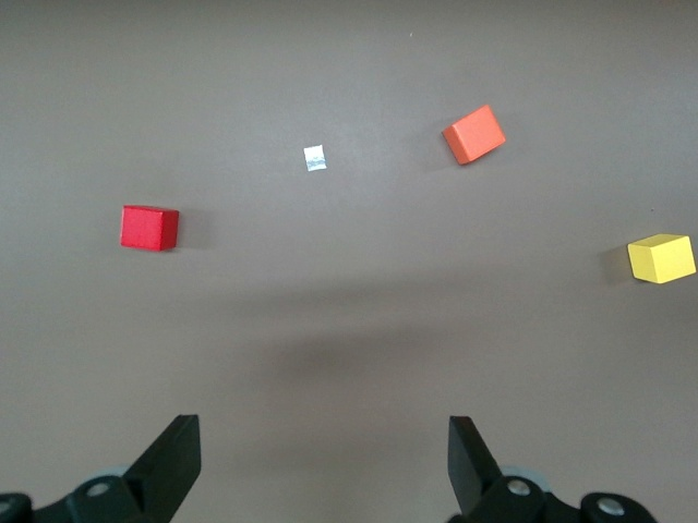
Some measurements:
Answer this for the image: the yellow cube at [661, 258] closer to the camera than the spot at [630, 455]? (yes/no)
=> Yes.
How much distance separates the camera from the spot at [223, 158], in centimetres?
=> 55.1
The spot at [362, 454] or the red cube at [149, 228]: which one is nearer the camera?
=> red cube at [149, 228]
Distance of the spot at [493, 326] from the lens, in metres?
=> 0.589
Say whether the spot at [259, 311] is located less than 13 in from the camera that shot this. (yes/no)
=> No.
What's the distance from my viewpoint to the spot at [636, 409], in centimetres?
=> 61.2
